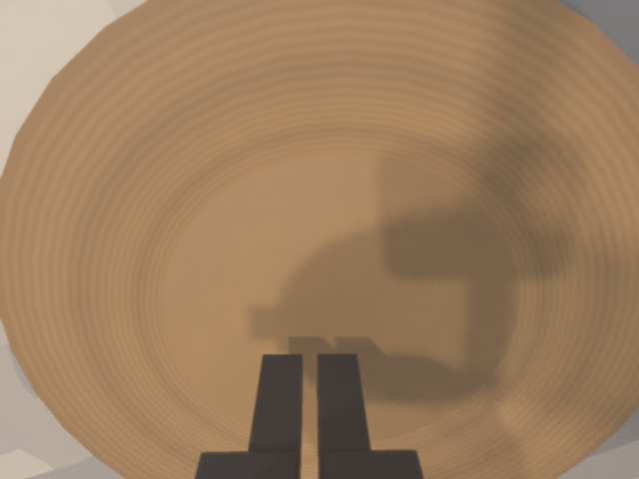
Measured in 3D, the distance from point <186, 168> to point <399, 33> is 0.071 m.
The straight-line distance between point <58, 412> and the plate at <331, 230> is 0.129 m.
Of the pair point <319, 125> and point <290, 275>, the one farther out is point <290, 275>.
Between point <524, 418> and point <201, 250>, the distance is 0.145 m.
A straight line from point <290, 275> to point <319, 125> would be 0.054 m long.
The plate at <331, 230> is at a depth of 0.133 m.
